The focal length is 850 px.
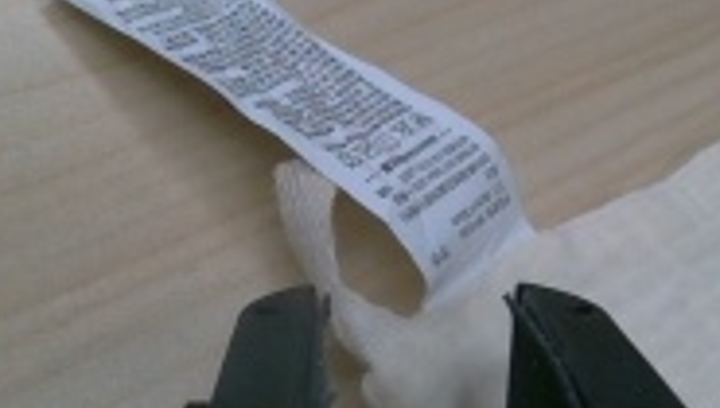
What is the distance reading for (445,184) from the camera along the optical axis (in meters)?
0.116

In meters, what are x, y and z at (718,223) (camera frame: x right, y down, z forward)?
(0.066, 0.004, 0.157)

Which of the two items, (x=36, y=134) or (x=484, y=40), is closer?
(x=36, y=134)

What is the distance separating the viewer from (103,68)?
0.142 metres

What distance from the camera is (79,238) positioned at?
0.122 meters

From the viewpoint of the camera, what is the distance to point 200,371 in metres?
0.114

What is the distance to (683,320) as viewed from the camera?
14.1cm

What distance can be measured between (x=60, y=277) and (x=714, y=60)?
5.58 inches

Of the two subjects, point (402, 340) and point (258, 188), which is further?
point (258, 188)

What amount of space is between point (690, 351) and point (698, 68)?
2.82 inches

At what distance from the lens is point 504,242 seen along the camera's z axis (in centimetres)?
12.6

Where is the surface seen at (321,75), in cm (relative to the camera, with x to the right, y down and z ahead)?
(-0.6, -2.0, 13.7)

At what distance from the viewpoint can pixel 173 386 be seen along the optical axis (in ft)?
0.367

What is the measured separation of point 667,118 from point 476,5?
0.044m

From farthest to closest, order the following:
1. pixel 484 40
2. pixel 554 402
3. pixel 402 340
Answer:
1. pixel 484 40
2. pixel 402 340
3. pixel 554 402

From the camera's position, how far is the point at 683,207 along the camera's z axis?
15.7cm

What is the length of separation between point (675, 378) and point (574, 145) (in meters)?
0.048

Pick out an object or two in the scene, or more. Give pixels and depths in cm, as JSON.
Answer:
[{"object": "care label", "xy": [297, 79], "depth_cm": 13.6}]
